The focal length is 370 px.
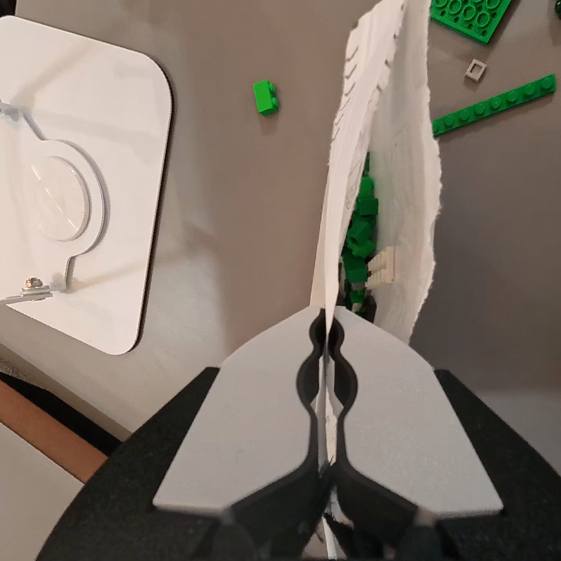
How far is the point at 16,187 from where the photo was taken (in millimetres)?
346

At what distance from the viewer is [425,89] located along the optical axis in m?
0.111

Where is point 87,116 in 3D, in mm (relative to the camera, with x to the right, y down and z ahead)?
(-136, -113, 310)

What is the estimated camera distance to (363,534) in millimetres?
240

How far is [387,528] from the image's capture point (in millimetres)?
61

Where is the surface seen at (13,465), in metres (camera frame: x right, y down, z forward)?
(-0.234, 0.170, 0.335)

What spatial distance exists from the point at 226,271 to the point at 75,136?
0.500 ft

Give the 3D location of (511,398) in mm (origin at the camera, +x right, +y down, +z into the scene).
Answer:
(149, 76, 208)

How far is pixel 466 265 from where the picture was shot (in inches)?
8.44

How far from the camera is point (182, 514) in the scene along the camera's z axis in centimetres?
5.9

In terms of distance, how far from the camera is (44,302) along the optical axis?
1.163ft

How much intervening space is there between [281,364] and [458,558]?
58mm

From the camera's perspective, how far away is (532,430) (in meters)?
0.204

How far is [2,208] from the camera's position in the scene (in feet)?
1.169
